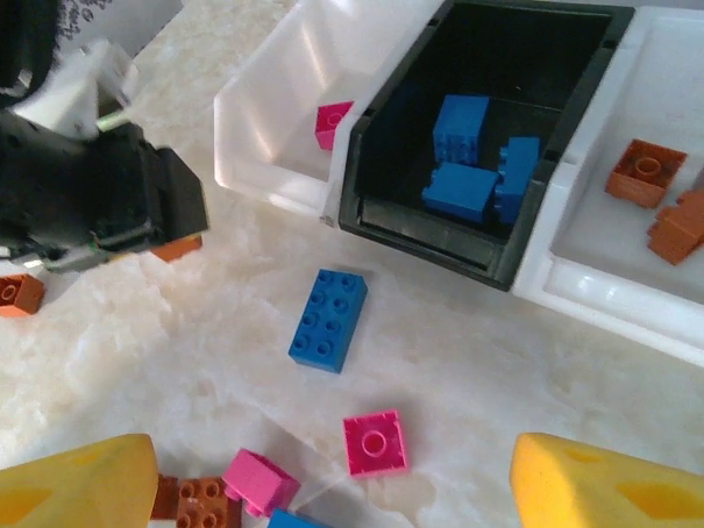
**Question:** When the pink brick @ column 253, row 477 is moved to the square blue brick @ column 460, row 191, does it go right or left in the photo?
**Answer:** Right.

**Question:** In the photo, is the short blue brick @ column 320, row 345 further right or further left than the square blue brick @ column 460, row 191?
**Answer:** Left.

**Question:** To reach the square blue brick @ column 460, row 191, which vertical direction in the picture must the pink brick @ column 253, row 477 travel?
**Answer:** Up.

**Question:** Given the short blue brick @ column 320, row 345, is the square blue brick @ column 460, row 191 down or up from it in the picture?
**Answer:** Up.

